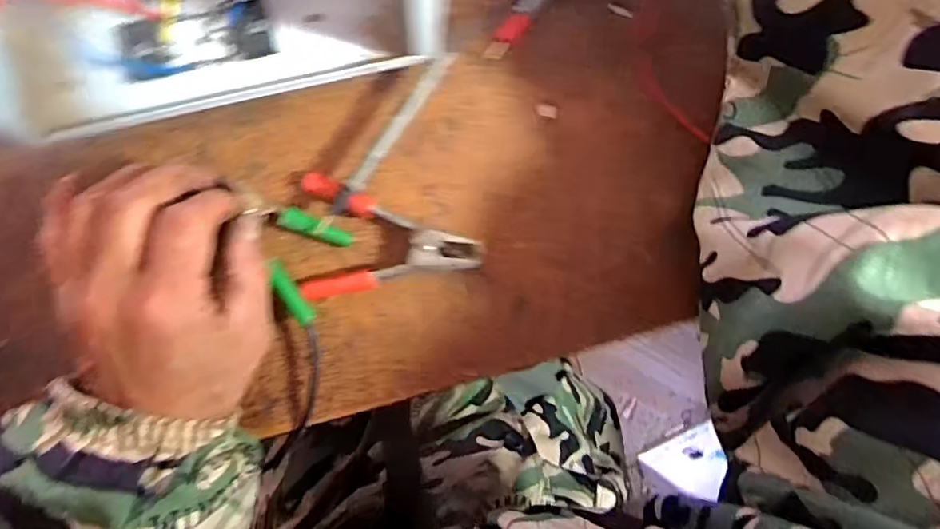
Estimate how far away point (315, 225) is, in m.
0.326
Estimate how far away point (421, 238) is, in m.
0.330
